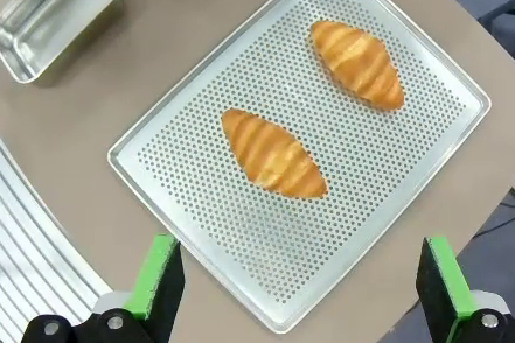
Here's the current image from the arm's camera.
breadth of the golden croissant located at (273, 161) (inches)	3
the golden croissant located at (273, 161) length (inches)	5
